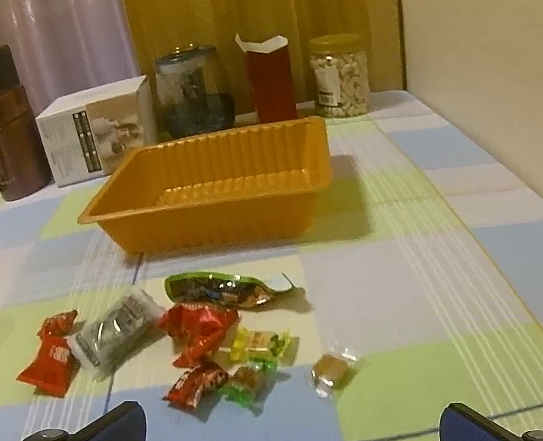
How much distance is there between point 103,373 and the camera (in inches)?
13.49

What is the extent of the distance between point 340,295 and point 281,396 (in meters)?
0.115

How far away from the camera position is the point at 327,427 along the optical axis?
0.882 ft

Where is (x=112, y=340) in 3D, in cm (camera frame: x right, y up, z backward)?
(-13.3, -9.5, -35.3)

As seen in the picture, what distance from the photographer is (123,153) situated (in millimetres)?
724

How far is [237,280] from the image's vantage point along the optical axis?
1.235 ft

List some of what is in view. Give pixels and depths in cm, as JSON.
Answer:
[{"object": "wrappers", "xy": [197, 329], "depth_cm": 34.6}]

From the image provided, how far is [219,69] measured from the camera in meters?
0.736

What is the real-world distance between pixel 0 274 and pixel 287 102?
19.91 inches

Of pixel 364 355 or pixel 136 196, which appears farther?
pixel 136 196

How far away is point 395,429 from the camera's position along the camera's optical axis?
0.258m

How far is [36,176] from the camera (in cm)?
74.8

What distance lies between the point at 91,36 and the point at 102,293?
55.27 inches

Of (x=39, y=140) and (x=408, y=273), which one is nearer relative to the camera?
(x=408, y=273)

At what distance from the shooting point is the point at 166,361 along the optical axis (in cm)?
34.7

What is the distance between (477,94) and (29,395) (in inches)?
25.76

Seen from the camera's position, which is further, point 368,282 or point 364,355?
point 368,282

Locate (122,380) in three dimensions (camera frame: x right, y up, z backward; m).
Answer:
(-0.121, -0.124, -0.337)
